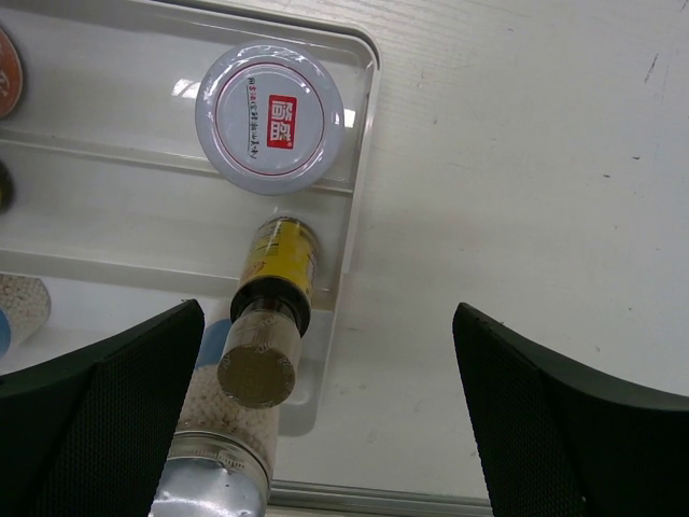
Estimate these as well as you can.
- Hey, which is nearer the camera, the yellow bottle at pixel (271, 312) or pixel (334, 207)?
- The yellow bottle at pixel (271, 312).
- Depth check: is pixel (521, 198) in front of the silver-capped cylinder at pixel (216, 478) from the camera's point of view? Write 1 for yes and 0 for no.
- 0
- which is nearer, pixel (481, 399) or pixel (374, 488)
- Pixel (481, 399).
